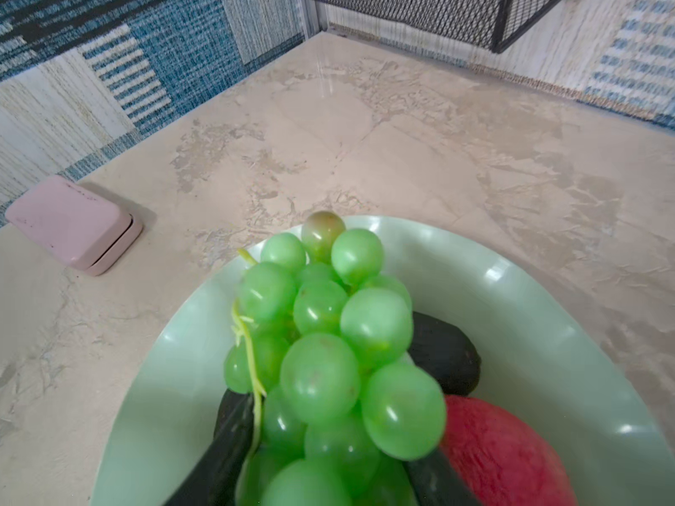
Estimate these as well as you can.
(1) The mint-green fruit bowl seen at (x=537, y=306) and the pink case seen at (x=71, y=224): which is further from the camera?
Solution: The pink case.
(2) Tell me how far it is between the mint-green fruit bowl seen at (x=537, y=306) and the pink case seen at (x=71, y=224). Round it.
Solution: 39 cm.
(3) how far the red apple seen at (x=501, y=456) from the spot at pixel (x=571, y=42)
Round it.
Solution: 38 cm.
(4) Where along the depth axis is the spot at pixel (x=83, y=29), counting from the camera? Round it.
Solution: 34 cm.
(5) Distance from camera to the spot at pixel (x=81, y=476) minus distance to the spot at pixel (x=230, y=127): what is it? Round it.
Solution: -19 cm.
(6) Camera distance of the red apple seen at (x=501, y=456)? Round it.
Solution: 10 cm.
